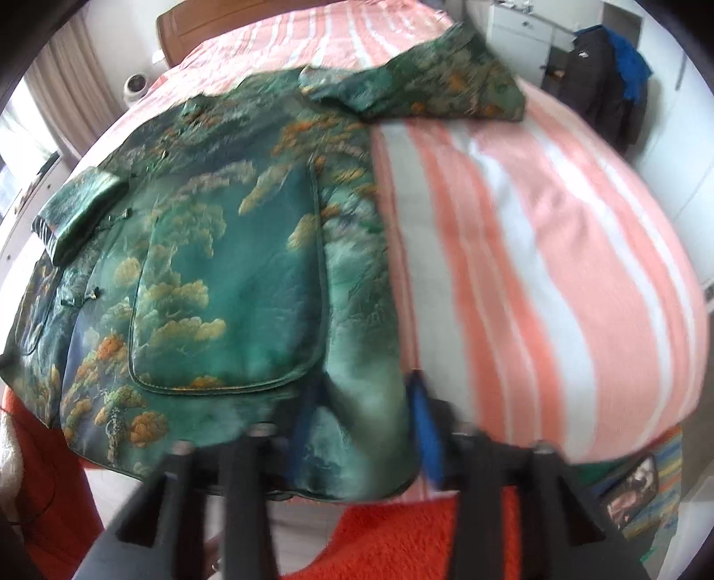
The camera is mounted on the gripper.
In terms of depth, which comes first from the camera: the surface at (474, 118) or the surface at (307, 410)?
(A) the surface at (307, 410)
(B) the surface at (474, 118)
(A)
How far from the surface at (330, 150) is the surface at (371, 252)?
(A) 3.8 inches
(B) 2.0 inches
(A)
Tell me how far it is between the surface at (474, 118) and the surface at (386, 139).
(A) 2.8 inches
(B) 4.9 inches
(B)
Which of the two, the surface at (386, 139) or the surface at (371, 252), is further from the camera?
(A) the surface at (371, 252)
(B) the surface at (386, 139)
(B)
